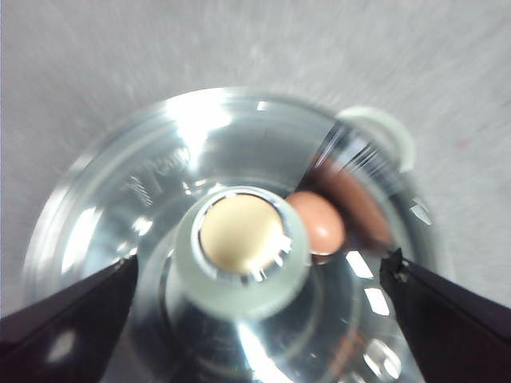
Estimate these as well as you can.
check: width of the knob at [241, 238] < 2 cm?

no

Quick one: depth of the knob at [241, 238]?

It's 0.17 m away.

